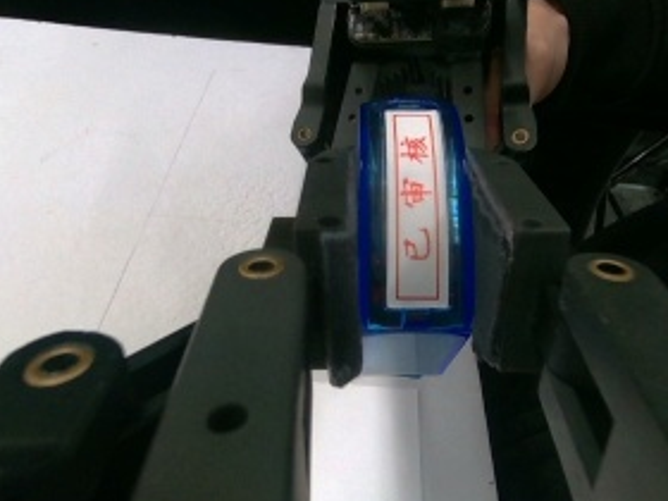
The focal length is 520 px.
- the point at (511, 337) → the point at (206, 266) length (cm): 25
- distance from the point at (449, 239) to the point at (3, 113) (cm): 42
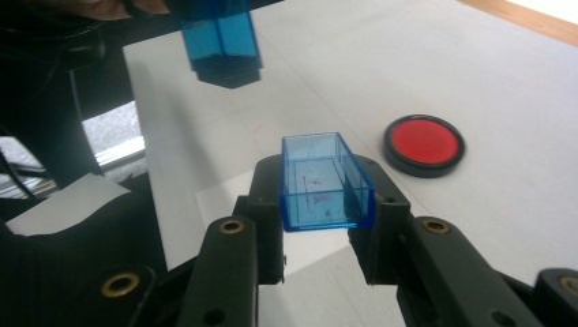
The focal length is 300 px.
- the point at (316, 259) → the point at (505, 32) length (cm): 40
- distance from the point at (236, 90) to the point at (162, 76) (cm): 12
